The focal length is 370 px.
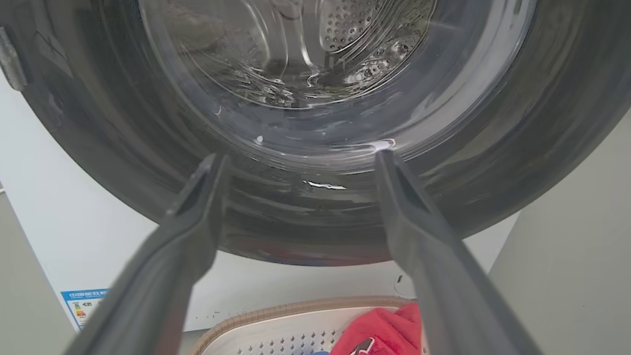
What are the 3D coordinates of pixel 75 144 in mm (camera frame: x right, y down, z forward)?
(-193, -26, 291)

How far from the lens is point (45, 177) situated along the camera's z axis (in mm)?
346

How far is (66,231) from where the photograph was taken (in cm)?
39.1

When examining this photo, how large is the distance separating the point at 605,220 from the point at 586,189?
0.371 ft

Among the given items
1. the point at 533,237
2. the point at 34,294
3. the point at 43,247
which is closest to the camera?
the point at 43,247

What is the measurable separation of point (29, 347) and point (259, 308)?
1.111ft

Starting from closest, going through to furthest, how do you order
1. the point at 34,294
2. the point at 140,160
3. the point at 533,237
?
the point at 140,160
the point at 34,294
the point at 533,237

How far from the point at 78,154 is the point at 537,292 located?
2.395ft

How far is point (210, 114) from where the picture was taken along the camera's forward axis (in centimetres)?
33.3

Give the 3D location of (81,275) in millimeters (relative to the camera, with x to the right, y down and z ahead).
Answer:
(-272, 114, 434)

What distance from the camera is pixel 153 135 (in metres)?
0.312

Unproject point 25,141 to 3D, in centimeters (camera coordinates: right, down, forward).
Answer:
(-25.8, -3.2, 31.9)

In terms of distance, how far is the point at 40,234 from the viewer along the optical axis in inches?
15.28

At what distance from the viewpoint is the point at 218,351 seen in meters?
0.423

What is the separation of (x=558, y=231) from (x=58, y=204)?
2.915 ft

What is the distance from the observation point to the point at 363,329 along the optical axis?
0.444 m

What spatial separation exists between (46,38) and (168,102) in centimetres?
9.8

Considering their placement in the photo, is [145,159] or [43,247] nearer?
[145,159]

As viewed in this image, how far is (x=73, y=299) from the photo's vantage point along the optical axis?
1.502ft

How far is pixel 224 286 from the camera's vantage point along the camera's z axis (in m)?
0.488

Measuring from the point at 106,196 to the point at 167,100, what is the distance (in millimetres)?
131

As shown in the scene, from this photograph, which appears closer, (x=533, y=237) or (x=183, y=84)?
(x=183, y=84)
